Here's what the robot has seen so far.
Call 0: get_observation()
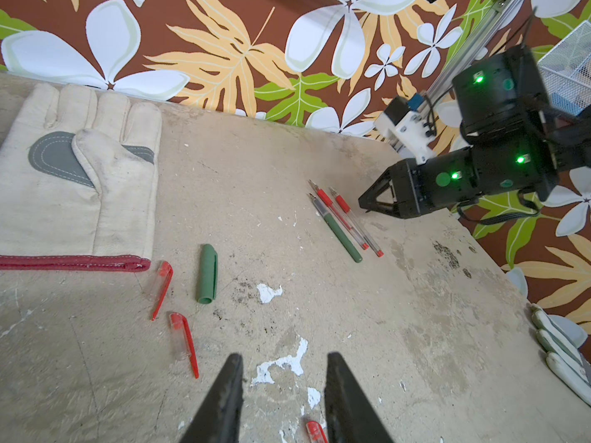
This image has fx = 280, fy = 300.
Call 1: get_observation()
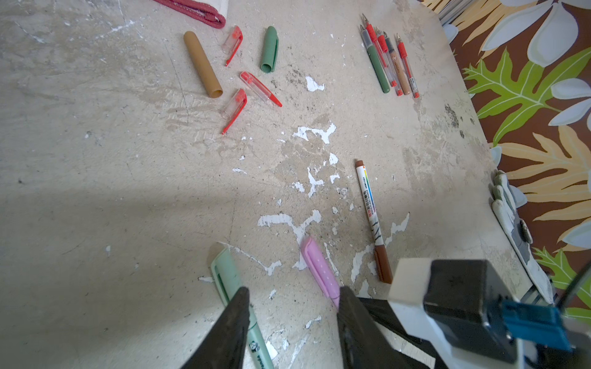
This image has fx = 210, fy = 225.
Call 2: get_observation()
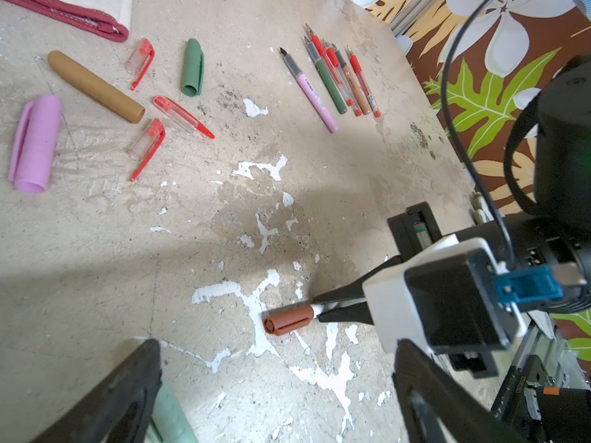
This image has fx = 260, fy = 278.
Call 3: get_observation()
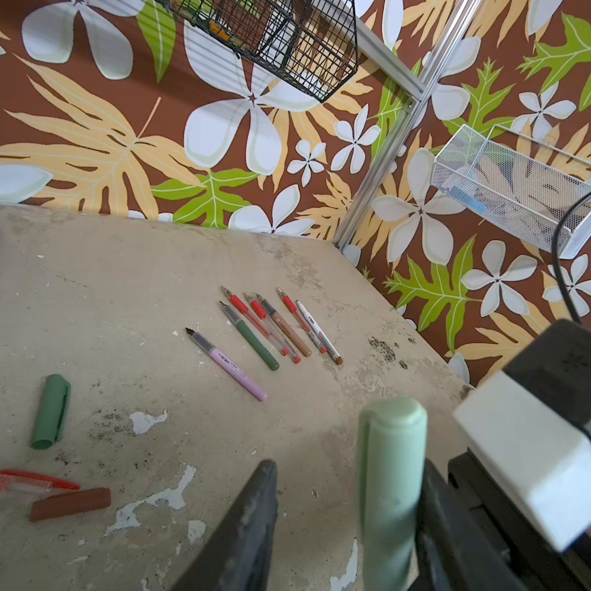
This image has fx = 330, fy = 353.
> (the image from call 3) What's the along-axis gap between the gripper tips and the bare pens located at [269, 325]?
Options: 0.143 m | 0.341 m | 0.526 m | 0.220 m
0.341 m
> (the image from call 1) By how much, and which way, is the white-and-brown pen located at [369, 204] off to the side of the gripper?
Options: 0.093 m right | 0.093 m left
0.093 m right
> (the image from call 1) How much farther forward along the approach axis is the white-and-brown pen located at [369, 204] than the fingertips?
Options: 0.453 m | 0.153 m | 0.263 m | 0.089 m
0.153 m
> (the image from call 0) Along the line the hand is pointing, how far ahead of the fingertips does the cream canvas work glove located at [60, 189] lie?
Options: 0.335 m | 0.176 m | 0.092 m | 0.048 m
0.176 m
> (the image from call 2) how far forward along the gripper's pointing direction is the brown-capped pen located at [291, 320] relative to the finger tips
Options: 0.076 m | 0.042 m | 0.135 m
0.076 m
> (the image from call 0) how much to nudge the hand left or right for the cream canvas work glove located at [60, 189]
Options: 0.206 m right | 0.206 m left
0.206 m left
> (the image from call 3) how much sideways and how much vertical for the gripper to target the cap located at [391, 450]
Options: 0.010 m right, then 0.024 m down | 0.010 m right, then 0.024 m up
0.010 m right, then 0.024 m up
